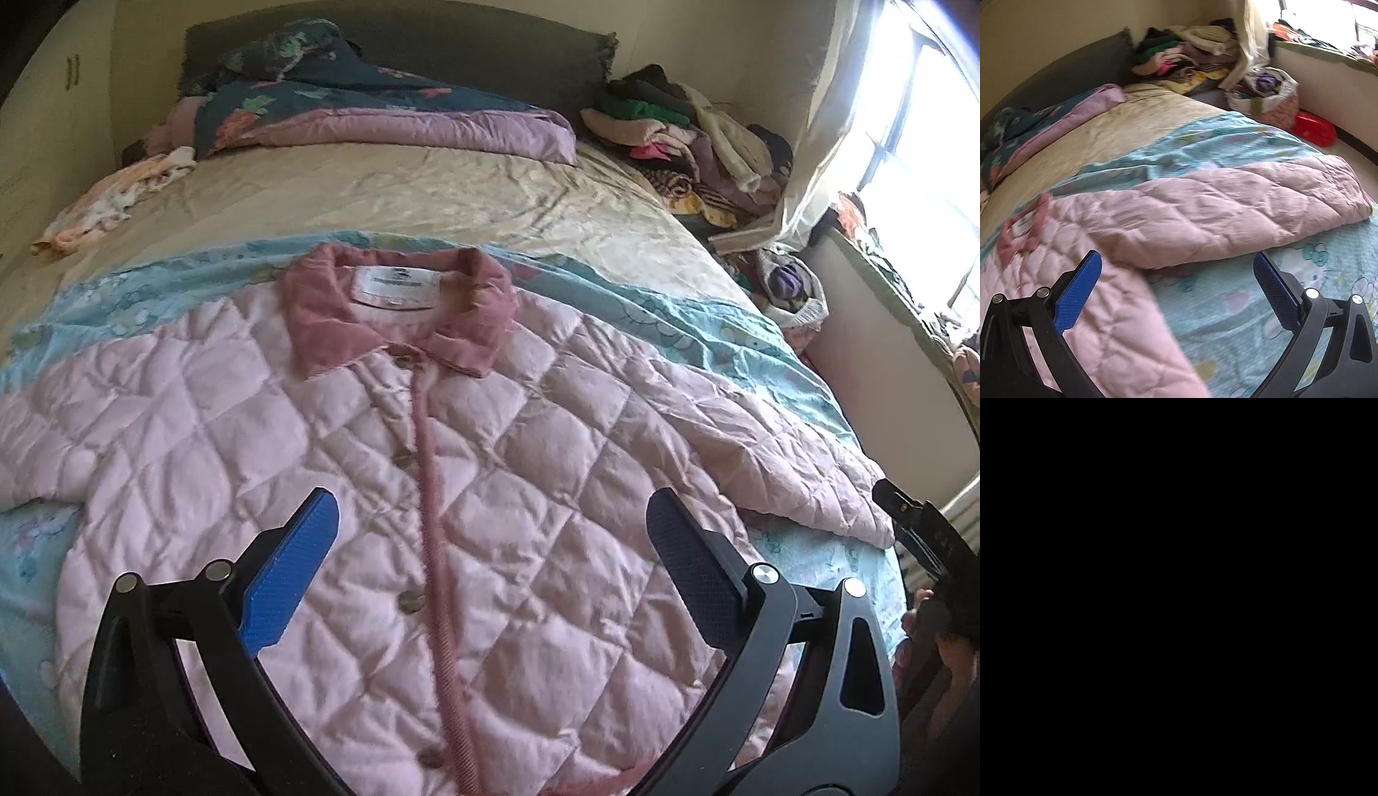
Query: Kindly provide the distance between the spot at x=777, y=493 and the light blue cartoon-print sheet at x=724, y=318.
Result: 34 cm.
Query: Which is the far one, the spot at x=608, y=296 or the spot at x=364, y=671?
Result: The spot at x=608, y=296.
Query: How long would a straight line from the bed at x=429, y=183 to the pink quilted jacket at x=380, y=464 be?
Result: 63 cm.
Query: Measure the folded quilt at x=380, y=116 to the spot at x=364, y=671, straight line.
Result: 114 cm.
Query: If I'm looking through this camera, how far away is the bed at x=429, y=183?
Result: 67 cm.
